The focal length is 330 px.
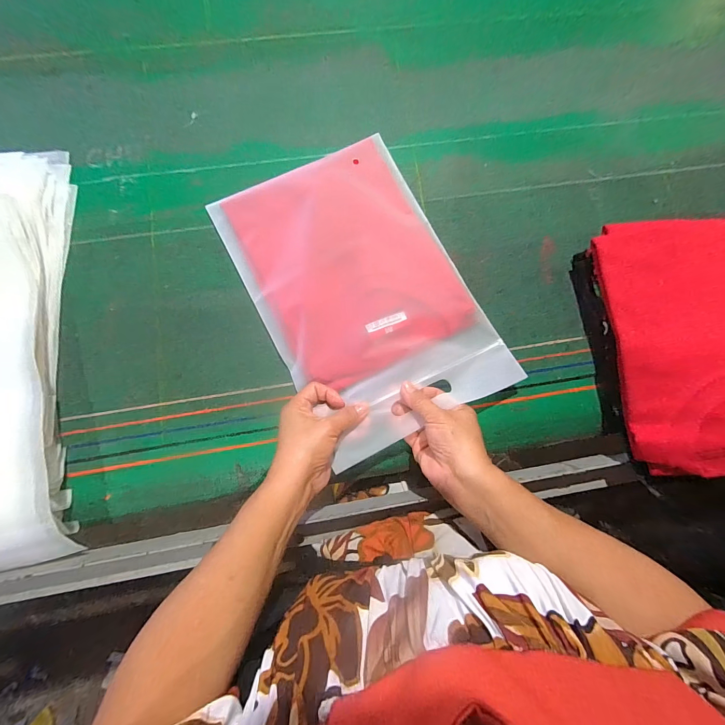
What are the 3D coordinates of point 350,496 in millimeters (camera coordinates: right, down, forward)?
(-16, 173, 426)

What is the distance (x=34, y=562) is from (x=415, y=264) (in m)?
0.508

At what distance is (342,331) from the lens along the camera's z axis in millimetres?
387

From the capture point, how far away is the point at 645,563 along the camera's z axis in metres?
0.272

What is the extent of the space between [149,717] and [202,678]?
1.35 inches

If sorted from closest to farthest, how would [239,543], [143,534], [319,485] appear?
[239,543] → [319,485] → [143,534]

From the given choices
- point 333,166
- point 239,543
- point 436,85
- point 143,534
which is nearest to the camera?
point 239,543

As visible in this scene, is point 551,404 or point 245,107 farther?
point 245,107

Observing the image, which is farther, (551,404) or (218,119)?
(218,119)

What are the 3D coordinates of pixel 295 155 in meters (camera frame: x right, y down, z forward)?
(-0.091, -0.283, 0.453)

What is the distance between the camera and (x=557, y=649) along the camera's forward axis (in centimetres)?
20.1

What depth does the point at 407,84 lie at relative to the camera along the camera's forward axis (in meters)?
0.475

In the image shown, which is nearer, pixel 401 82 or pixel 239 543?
pixel 239 543

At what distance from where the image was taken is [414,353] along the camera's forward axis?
383 millimetres

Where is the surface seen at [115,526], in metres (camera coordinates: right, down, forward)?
(-0.279, 0.185, 0.373)

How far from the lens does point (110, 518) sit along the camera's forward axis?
37.2cm

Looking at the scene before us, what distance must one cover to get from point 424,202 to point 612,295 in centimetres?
25.1

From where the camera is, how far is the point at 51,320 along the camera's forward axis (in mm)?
393

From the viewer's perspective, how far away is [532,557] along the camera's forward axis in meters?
0.281

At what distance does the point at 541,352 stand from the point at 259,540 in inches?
14.95

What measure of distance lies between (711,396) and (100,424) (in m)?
0.655

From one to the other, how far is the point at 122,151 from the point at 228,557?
51.6cm

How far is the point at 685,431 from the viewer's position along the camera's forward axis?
33.7 cm
